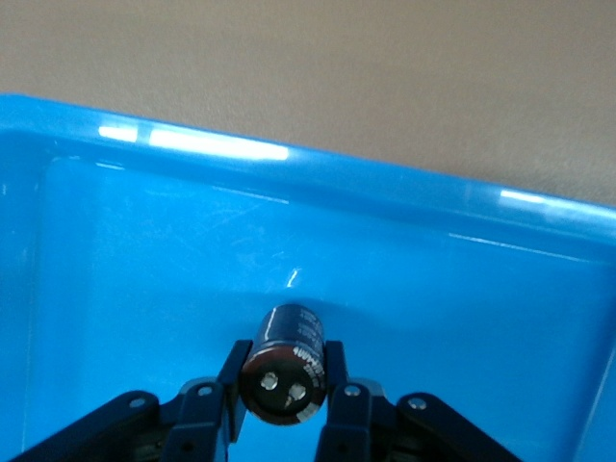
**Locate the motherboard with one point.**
Motherboard not found

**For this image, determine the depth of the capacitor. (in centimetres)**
13.0 centimetres

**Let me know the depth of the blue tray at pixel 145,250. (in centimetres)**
18.6 centimetres

